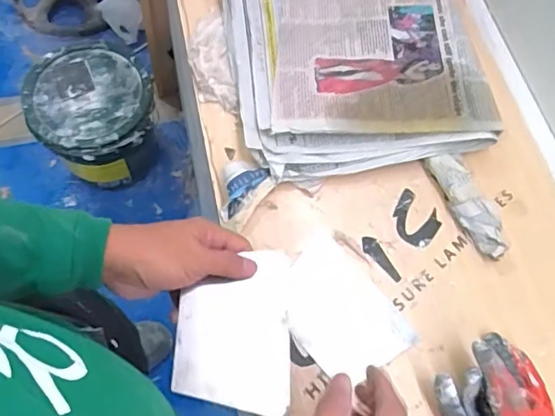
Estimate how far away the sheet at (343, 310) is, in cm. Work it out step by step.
Edges: (295, 258), (386, 365)
Actual size ~ 14.5 cm
Size in pixels = sqrt((386 - 295)**2 + (365 - 258)**2) = 140 px
Focal length ~ 510 px
Distance = focal length * actual size / size in pixels = 510 * 14.5 / 140 = 52.8 cm
